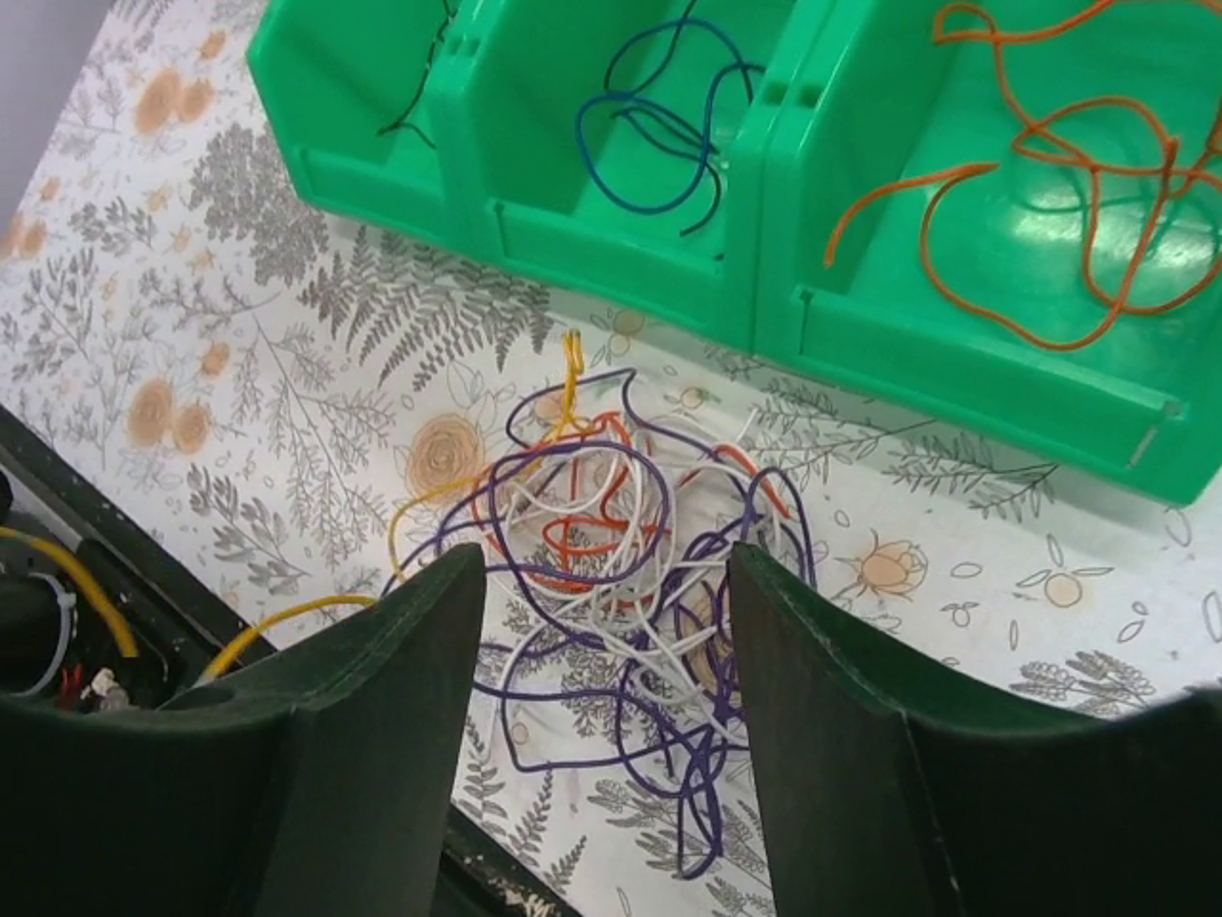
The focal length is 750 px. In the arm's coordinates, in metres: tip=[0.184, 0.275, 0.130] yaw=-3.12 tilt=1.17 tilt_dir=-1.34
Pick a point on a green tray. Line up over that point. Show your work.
Green tray: pixel (863, 106)
Going straight down, the gripper lands at: (764, 602)
Gap right in the image ≈ 0.052 m
Gap up in the image ≈ 0.128 m
Image right, in the arm's axes = (cos(yaw), sin(yaw)) = (cos(-3.12), sin(-3.12)) = (-1.000, -0.022)
Image up, in the arm's axes = (-sin(yaw), cos(yaw)) = (0.022, -1.000)
Move = gap right × image right + gap up × image up = 0.052 × (-1.000, -0.022) + 0.128 × (0.022, -1.000) = (-0.049, -0.129) m
Goal = tip + move = (0.184, 0.275) + (-0.049, -0.129) = (0.135, 0.146) m
Length of the move = √((-0.049)² + (-0.129)²) = 0.138 m
Lined up to begin with (within 0.02 m)? 0.138 ≥ 0.02, so no
